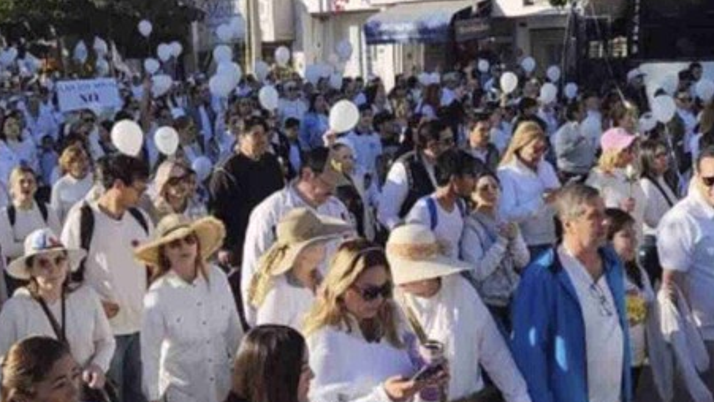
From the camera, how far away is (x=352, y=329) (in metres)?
3.80

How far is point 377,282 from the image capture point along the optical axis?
3.79 meters

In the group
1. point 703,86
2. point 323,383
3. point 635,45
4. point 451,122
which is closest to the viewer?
point 323,383

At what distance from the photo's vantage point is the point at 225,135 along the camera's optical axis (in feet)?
44.3

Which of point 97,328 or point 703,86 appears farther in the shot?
point 703,86

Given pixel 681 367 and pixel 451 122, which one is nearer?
pixel 681 367

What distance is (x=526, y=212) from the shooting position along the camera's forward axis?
7066 mm

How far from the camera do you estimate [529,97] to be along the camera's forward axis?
13.7 metres

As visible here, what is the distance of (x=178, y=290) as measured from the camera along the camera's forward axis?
4.97 m

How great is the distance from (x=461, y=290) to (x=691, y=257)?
153 centimetres

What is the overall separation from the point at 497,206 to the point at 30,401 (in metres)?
3.99

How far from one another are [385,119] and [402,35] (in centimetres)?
1876

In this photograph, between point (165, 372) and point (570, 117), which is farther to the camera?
point (570, 117)

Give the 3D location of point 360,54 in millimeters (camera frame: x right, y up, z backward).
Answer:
(94, 4271, -35055)

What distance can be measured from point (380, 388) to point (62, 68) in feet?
108

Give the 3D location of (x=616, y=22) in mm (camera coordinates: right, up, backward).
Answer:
(4246, 2913, -19564)

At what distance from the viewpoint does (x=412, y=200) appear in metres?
7.62

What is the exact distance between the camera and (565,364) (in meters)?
4.35

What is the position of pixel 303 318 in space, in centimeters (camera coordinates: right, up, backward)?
(-19, -42, -428)

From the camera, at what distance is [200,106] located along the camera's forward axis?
609 inches

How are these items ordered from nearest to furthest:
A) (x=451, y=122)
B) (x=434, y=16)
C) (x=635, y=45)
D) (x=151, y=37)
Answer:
1. (x=451, y=122)
2. (x=635, y=45)
3. (x=434, y=16)
4. (x=151, y=37)

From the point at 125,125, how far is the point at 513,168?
10.4ft

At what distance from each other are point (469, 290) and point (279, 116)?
33.8 feet
